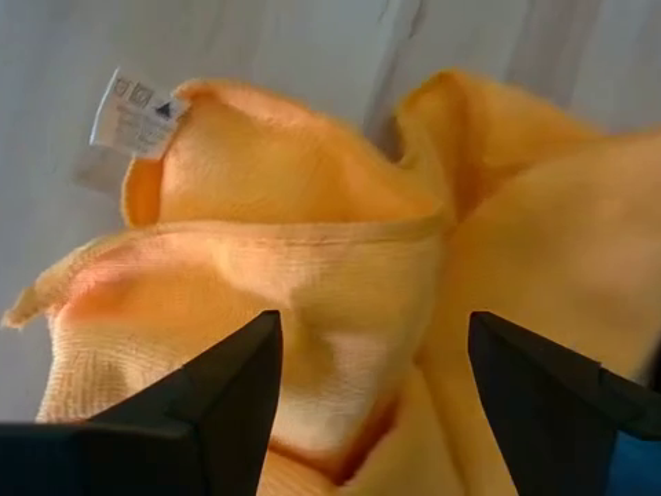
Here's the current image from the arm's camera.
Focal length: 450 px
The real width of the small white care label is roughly 20 millimetres.
